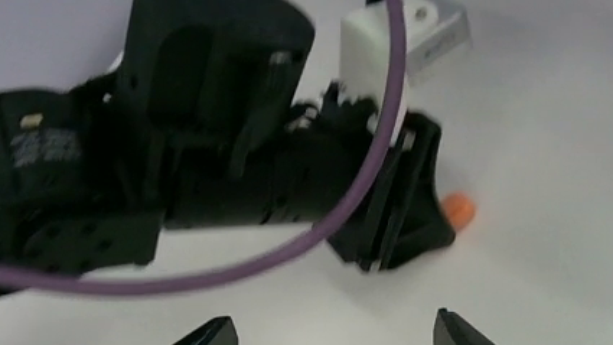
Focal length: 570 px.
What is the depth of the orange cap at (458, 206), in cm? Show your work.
Actual size ≈ 2.8 cm
Opposite edges: (450, 194), (470, 224)
Apparent size = sqrt((470 - 450)^2 + (224 - 194)^2) = 36 px
Depth = focal length * actual size / apparent size = 570 * 2.8 / 36 = 44.3 cm
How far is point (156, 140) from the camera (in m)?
0.232
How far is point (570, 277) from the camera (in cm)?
37.5
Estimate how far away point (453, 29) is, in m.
0.283
